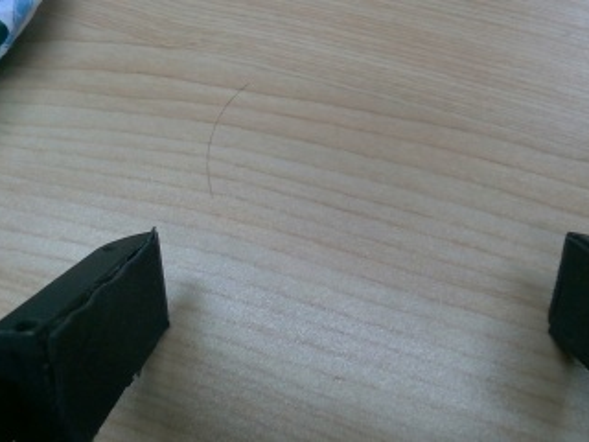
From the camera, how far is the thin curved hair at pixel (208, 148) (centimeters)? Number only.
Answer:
12.1
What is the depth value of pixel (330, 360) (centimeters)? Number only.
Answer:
9.2
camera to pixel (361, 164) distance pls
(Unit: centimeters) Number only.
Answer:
11.5
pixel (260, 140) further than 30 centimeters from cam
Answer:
No.
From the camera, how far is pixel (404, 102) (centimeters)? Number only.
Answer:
12.5
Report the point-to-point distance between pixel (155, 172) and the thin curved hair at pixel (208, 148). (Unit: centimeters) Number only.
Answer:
1.7
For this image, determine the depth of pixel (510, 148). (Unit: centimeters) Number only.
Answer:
11.4
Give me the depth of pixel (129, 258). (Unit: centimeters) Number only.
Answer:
7.4
